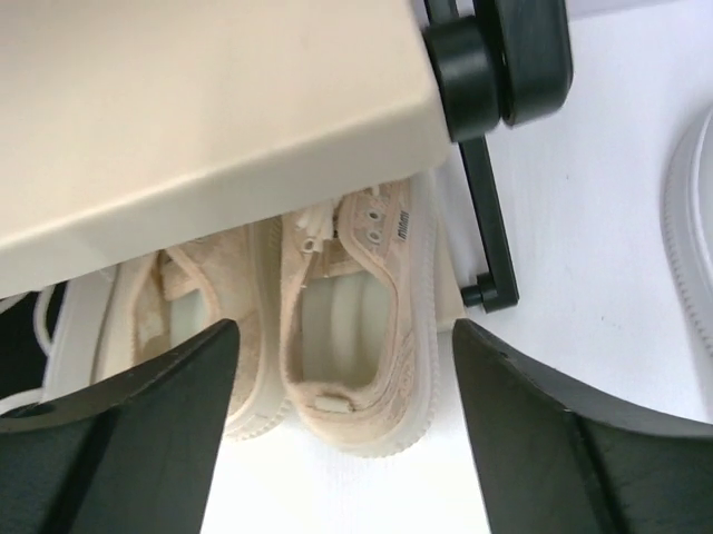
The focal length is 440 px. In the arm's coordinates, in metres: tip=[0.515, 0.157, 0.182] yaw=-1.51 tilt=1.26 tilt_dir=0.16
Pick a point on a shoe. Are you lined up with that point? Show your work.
Shoe: at (689, 183)
Spot straight below the gripper: (388, 361)
Error right in the picture ≈ 0.174 m
Error up in the picture ≈ 0.107 m
Picture right, in the arm's axes = (cos(yaw), sin(yaw)) = (cos(-1.51), sin(-1.51)) = (0.061, -0.998)
Picture up, in the arm's axes = (-sin(yaw), cos(yaw)) = (0.998, 0.061)
Move = error right × picture right + error up × picture up = 0.174 × (0.061, -0.998) + 0.107 × (0.998, 0.061) = (0.117, -0.167) m
Target = tip + move = (0.515, 0.157) + (0.117, -0.167) = (0.632, -0.010) m
Length of the move = √(0.117² + (-0.167)²) = 0.204 m
Lined up (within 0.02 m)? 0.204 ≥ 0.02, so no
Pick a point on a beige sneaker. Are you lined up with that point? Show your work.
Beige sneaker: at (380, 269)
Spot straight below the gripper: (388, 361)
Error right in the picture ≈ -0.004 m
Error up in the picture ≈ 0.050 m
Picture right, in the arm's axes = (cos(yaw), sin(yaw)) = (cos(-1.51), sin(-1.51)) = (0.061, -0.998)
Picture up, in the arm's axes = (-sin(yaw), cos(yaw)) = (0.998, 0.061)
Move = error right × picture right + error up × picture up = -0.004 × (0.061, -0.998) + 0.050 × (0.998, 0.061) = (0.050, 0.007) m
Target = tip + move = (0.515, 0.157) + (0.050, 0.007) = (0.565, 0.164) m
Length of the move = √(0.050² + 0.007²) = 0.050 m
Lined up (within 0.02 m)? 0.050 ≥ 0.02, so no
